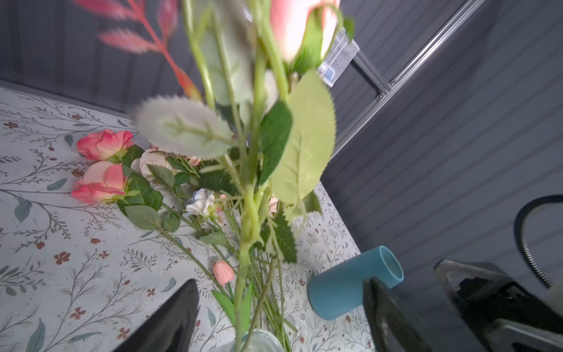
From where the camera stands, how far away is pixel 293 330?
42.6 cm

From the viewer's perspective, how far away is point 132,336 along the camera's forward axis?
0.06 m

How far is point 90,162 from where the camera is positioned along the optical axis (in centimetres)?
38.5

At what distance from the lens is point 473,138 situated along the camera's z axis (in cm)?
62.1

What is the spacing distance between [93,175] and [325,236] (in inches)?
25.08

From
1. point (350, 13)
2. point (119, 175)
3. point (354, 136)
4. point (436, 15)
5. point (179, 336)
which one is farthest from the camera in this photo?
point (354, 136)

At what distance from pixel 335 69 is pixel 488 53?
513 millimetres

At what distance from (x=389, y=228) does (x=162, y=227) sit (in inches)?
30.33

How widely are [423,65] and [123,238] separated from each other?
103.9 cm

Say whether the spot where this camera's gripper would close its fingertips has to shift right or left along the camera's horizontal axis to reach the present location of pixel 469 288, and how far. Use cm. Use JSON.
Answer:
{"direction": "right", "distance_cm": 20.8}

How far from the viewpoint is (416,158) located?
2.406 ft

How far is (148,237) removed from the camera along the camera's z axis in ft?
1.21

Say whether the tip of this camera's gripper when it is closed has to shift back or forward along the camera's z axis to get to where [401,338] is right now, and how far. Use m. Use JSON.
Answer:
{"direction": "back", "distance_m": 0.027}

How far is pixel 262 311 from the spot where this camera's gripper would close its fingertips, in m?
0.38

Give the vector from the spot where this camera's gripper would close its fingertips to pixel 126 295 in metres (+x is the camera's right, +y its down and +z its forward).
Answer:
(-0.236, 0.119, 0.207)

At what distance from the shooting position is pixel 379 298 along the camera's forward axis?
0.262 feet

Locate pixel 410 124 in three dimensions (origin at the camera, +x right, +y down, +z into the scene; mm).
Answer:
(496, -189, 761)

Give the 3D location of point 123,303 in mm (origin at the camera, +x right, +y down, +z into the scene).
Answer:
(-236, 177, 293)

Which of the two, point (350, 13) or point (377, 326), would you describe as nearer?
point (377, 326)

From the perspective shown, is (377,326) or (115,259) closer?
(377,326)

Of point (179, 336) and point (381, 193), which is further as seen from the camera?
point (381, 193)

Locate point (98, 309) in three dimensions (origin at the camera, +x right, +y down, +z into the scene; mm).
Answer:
(-257, 174, 276)

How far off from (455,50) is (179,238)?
1.01 meters

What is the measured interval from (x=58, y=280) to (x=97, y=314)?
0.07 metres

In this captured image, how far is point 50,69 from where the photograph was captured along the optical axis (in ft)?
1.37

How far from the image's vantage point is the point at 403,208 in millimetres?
748

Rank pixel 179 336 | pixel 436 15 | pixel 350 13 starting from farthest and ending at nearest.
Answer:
pixel 436 15 > pixel 350 13 > pixel 179 336
